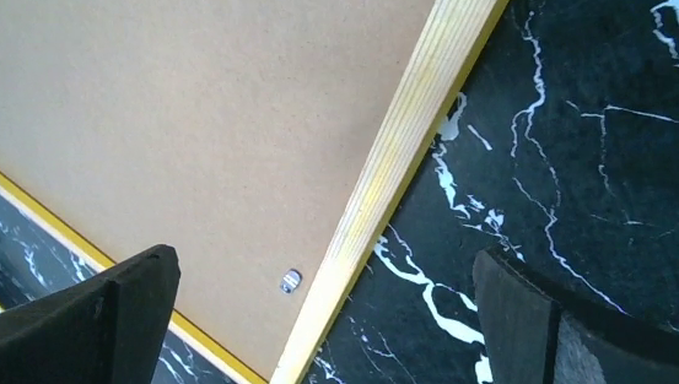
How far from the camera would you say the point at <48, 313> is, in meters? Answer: approximately 0.094 m
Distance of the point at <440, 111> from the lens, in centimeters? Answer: approximately 17.3 cm
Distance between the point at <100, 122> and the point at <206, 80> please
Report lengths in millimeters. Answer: approximately 99 mm
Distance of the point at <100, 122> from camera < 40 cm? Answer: yes
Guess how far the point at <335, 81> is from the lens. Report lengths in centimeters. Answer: approximately 19.6 cm
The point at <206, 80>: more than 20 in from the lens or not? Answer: no
